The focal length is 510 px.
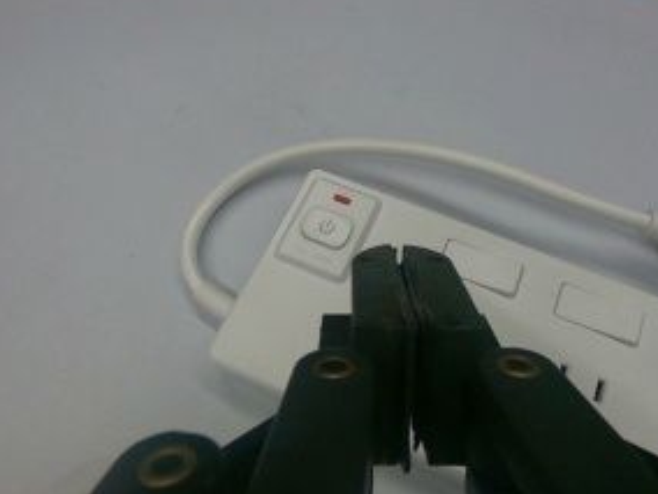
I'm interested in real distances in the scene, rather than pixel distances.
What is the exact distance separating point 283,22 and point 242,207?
11.8 centimetres

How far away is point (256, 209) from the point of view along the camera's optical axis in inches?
8.88

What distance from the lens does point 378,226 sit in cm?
19.2

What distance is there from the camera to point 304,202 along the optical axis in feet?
0.645

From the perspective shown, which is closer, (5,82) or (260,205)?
(260,205)

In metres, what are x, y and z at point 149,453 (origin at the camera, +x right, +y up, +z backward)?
(-0.021, -0.024, -0.060)

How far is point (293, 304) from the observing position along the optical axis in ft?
0.591

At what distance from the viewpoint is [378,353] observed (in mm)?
78

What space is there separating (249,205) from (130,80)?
102 mm

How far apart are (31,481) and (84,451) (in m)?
0.020

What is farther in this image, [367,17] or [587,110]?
[367,17]

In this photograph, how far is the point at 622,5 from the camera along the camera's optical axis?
272 millimetres

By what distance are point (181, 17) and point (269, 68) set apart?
0.212ft

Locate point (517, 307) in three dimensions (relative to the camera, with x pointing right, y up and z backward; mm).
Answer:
(67, -21, -174)

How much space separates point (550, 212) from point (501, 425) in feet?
0.585

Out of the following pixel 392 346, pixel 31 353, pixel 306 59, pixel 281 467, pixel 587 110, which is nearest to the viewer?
pixel 281 467

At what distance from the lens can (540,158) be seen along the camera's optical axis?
231mm

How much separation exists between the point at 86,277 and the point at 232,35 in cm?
14.8

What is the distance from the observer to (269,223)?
22.2 cm

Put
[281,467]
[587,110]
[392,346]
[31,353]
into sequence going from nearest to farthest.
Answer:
[281,467], [392,346], [31,353], [587,110]

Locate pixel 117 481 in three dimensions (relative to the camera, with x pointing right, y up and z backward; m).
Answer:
(-0.023, -0.026, -0.056)

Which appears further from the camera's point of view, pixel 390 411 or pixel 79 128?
pixel 79 128

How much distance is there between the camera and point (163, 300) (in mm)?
211
